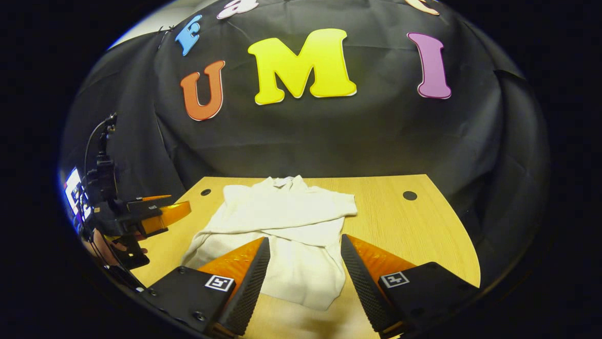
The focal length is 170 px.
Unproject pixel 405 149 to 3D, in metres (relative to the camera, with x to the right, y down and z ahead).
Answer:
(0.390, -0.083, 0.522)

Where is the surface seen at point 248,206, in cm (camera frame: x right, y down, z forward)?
(-16.0, 12.7, 47.6)

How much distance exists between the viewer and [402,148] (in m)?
0.522

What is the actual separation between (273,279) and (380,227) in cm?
30.4

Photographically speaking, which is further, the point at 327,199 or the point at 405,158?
the point at 405,158

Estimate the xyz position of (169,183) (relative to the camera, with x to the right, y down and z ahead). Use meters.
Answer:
(-0.840, 0.100, 0.797)

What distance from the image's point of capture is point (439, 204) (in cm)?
39.1

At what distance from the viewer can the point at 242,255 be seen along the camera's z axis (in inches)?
4.40

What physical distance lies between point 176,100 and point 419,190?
1.217m

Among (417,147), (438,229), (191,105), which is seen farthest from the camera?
(191,105)

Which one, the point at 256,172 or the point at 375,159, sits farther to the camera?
the point at 256,172

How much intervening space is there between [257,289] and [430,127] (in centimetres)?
66.9

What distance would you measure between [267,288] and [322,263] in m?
0.135

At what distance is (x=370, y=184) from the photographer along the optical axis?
574mm

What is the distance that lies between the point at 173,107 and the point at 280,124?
65.3cm

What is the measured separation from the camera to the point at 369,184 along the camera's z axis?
576 millimetres

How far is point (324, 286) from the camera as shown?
24.2 centimetres

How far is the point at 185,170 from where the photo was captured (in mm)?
846

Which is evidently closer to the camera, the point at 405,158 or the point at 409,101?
the point at 409,101

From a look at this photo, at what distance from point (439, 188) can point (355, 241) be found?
0.708 m

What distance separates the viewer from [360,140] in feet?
1.795

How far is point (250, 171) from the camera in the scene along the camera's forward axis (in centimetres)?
74.1

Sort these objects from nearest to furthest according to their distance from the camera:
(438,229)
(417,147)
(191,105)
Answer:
(438,229) < (417,147) < (191,105)
